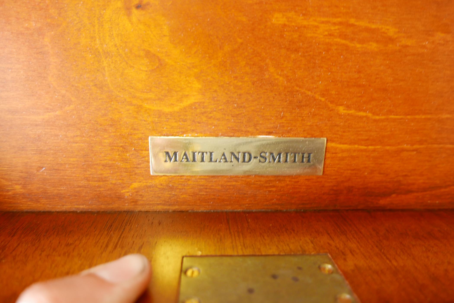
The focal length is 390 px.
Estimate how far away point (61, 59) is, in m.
0.101
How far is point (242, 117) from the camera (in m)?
0.107
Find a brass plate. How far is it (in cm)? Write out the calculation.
Location: (236, 155)
Opposite edges: (151, 155), (323, 157)
Apparent size = √((323 − 151)² + (157 − 155)²) = 172 px
Actual size ≈ 4.9 cm
Distance = focal length × actual size / apparent size = 390 × 4.9 / 172 = 11.1 cm
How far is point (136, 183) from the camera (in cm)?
11.1
